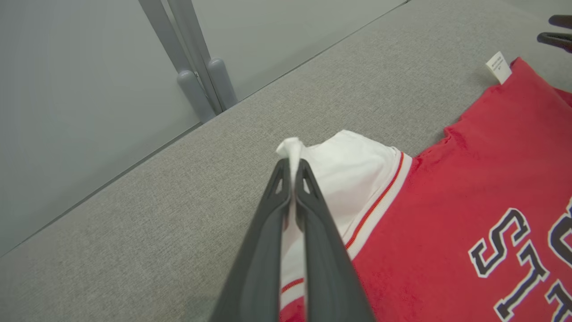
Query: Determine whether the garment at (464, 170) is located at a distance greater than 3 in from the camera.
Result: Yes.
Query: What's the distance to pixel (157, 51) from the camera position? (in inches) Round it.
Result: Depth: 16 in.
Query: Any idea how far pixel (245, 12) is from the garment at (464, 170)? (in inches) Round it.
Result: My estimate is 19 in.
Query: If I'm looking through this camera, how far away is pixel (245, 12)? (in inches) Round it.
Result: It's roughly 18 in from the lens.
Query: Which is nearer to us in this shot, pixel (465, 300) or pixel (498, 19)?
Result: Pixel (465, 300) is closer.
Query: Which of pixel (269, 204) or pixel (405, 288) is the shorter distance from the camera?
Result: Pixel (269, 204) is nearer.
